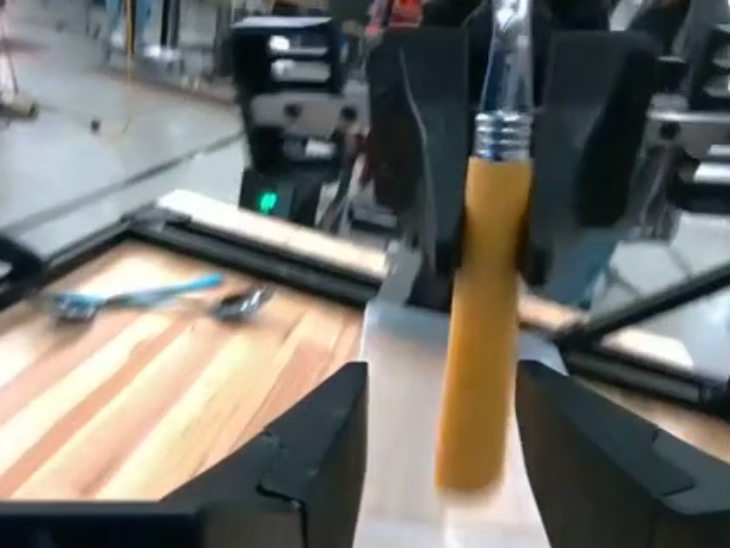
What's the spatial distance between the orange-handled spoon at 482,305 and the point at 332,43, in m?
It's about 0.109 meters.
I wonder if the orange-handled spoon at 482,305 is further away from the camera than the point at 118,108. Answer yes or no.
no
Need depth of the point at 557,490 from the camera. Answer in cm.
8.3 centimeters, roughly.
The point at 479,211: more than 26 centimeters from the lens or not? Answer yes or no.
no
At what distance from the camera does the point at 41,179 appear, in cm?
Roughly 298.0 centimeters.
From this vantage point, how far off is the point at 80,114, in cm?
Somewhere near 410.4 centimeters.
